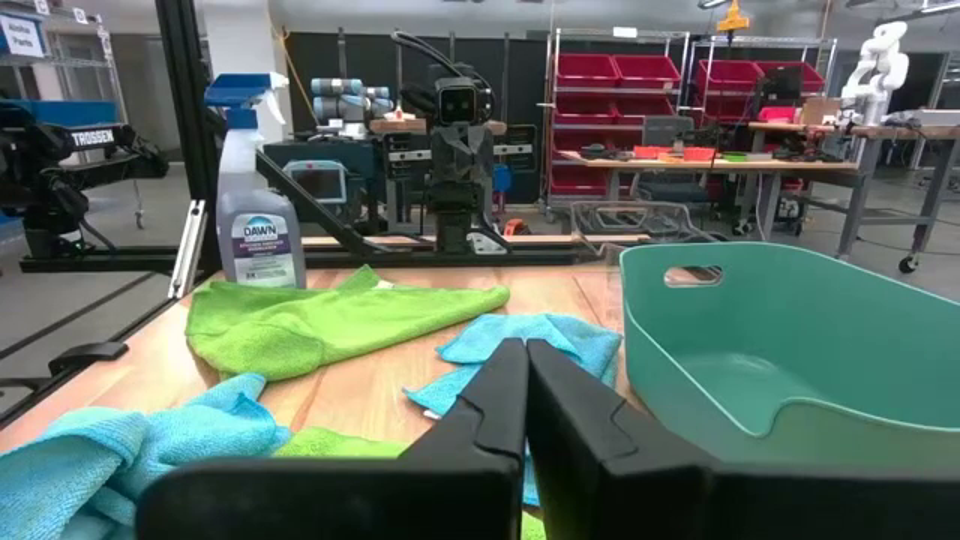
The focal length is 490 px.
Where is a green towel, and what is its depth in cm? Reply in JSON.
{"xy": [275, 332], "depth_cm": 44.8}
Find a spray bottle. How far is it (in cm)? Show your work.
Position in the image: (258, 225)
Edges: (244, 73), (264, 285)
Apparent size = sqrt((264 - 244)^2 + (285 - 73)^2) = 213 px
Physical size ≈ 23.9 cm
Distance = focal length * physical size / apparent size = 490 * 23.9 / 213 = 55.0 cm
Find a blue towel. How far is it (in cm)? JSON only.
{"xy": [78, 474], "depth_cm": 23.3}
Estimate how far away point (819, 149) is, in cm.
320.7
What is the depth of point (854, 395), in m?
0.386
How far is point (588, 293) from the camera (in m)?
0.645
